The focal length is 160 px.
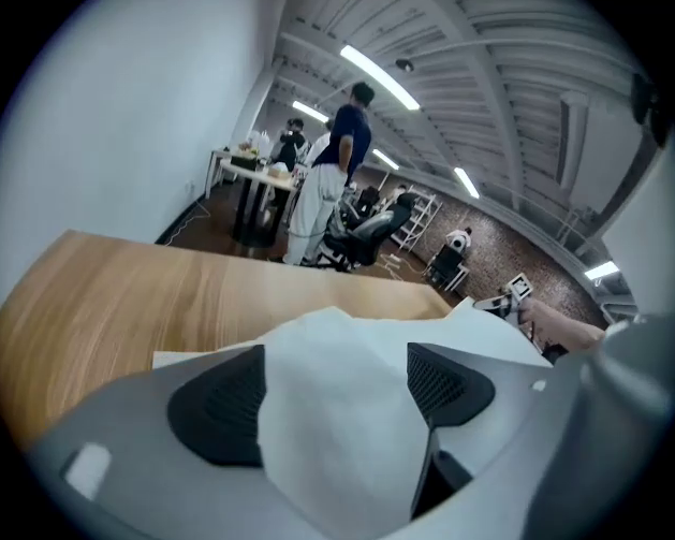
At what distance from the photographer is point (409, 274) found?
11.098ft

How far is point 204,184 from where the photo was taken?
1.792 metres

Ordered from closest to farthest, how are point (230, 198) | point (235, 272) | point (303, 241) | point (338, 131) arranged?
point (235, 272), point (338, 131), point (303, 241), point (230, 198)

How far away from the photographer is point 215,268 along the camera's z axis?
251mm

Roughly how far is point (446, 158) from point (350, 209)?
3.361m

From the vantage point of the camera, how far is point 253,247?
5.323 feet

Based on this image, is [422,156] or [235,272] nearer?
[235,272]

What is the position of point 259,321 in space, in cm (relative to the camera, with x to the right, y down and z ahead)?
(-11.7, 7.7, 22.2)

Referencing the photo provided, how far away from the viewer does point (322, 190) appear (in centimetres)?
119.3

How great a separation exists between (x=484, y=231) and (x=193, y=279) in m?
5.401

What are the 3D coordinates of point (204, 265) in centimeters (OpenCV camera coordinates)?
(-23.9, -0.8, 24.4)

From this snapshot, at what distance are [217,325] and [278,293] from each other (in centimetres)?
11.9

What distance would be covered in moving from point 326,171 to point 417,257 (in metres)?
4.742

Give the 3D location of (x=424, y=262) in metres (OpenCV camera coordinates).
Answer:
(2.754, -0.238, 4.783)

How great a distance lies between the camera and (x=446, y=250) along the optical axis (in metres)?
3.012

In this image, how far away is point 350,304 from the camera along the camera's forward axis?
1.174 ft

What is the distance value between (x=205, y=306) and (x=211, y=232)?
1.791m

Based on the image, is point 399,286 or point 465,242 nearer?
point 399,286

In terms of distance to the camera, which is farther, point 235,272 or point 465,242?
point 465,242

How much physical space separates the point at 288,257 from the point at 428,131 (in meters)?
3.622

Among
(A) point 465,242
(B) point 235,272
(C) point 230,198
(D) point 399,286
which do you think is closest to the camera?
(B) point 235,272

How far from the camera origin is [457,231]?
369.1 centimetres

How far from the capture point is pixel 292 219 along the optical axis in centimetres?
133.0
